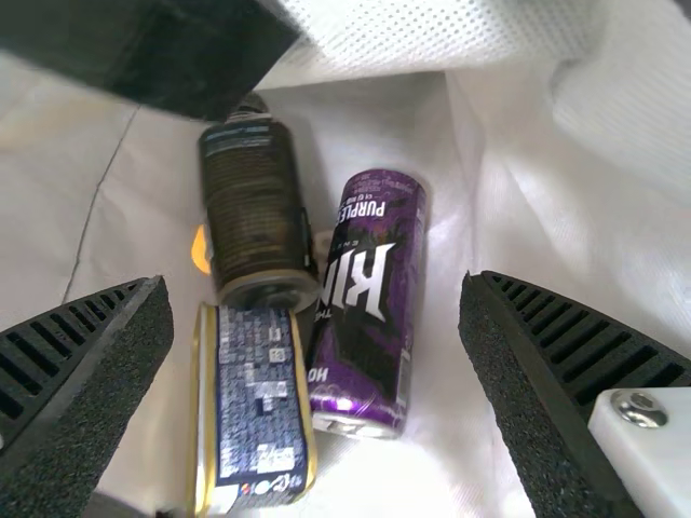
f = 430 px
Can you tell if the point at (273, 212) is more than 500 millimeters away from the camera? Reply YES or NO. NO
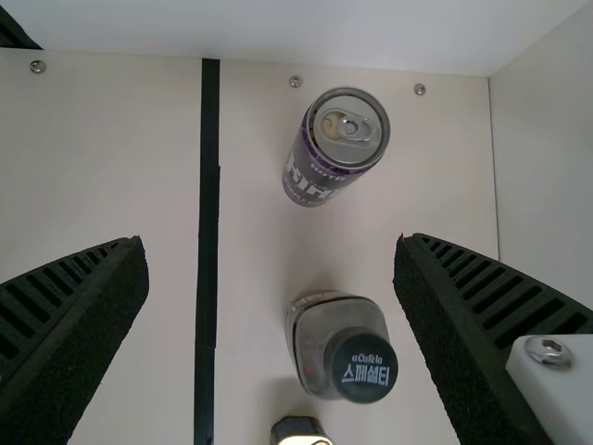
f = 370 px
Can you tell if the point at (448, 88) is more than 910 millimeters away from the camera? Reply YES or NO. NO
